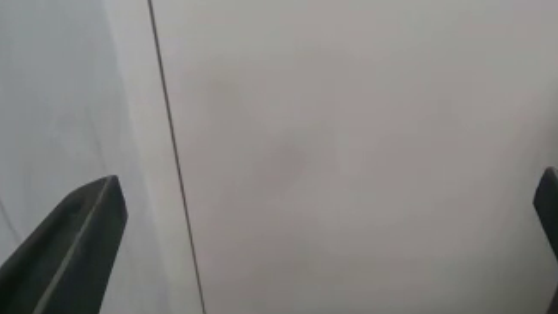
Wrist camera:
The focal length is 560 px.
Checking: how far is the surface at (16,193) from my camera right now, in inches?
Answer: approximately 10.4 in
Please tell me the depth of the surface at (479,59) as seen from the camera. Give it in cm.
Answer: approximately 45.3 cm
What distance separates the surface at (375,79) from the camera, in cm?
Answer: approximately 46.3 cm
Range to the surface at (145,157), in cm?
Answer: approximately 50.2 cm
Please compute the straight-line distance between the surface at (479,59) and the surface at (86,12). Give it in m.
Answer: approximately 0.296 m
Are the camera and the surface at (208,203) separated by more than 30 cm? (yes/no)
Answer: yes
